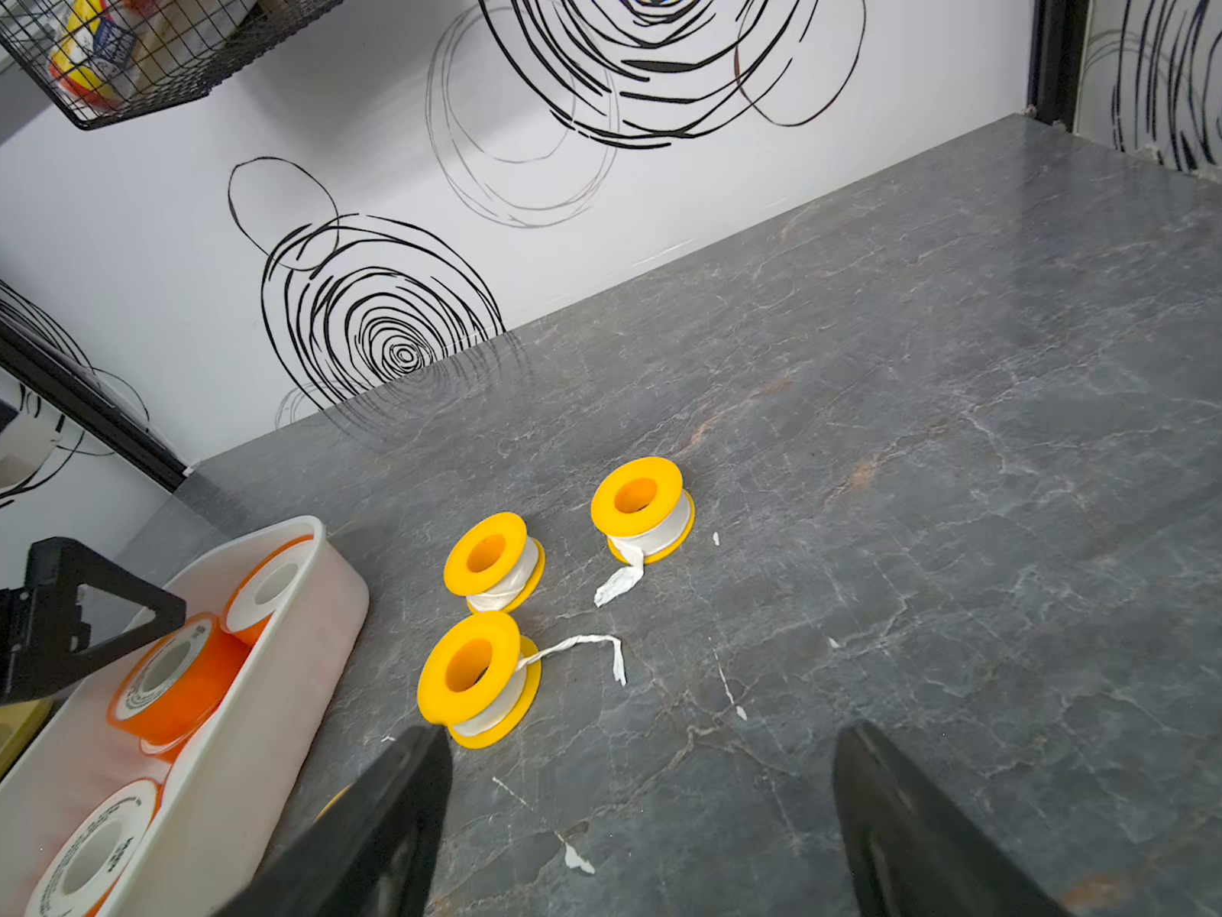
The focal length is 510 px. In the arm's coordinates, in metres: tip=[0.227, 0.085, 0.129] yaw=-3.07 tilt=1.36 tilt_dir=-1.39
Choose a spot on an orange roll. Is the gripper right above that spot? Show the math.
Orange roll: at (169, 695)
Where the gripper would land: (801, 908)
Offset right in the image: about -0.333 m
Offset up in the image: about 0.101 m
Image right, in the arm's axes = (cos(yaw), sin(yaw)) = (cos(-3.07), sin(-3.07)) = (-0.997, -0.072)
Image up, in the arm's axes = (-sin(yaw), cos(yaw)) = (0.072, -0.997)
Move = offset right * image right + offset up * image up = -0.333 * (-0.997, -0.072) + 0.101 * (0.072, -0.997) = (0.339, -0.077) m
New position = tip + move = (0.227, 0.085) + (0.339, -0.077) = (0.566, 0.008) m
Distance to move = sqrt(0.339^2 + (-0.077)^2) = 0.348 m
Lined up (within 0.02 m)? 0.348 >= 0.02, so no
